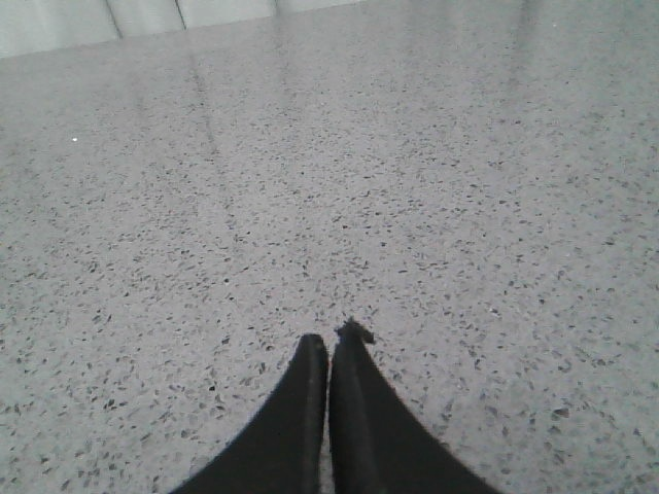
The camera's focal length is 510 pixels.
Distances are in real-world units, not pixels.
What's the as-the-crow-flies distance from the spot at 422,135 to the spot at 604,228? 117mm
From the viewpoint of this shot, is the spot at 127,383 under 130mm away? no
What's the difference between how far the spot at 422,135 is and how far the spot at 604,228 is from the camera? 87mm
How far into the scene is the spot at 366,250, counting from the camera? 213mm
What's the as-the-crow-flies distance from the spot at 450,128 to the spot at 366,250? 120mm
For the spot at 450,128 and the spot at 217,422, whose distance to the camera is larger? the spot at 450,128
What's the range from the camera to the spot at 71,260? 234mm
